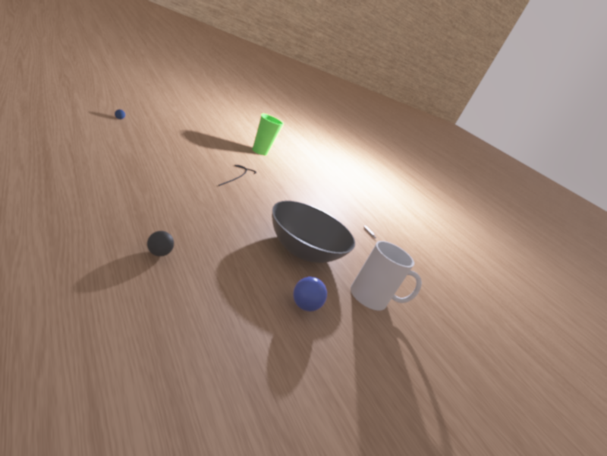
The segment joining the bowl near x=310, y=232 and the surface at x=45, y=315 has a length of 21.7in.
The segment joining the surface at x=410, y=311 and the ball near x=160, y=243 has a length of 20.0in.
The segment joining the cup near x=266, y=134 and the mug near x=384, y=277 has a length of 25.9in.
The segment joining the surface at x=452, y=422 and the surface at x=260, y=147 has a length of 35.7in.
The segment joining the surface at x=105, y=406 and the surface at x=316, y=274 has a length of 18.1in.
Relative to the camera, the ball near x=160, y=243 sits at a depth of 24.8in.
